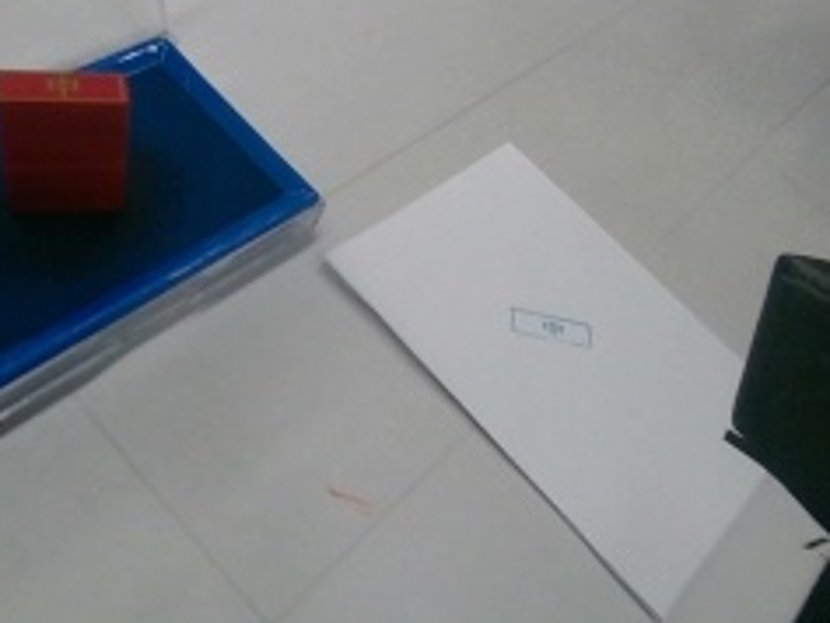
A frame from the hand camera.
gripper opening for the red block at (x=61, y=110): 0.032 m
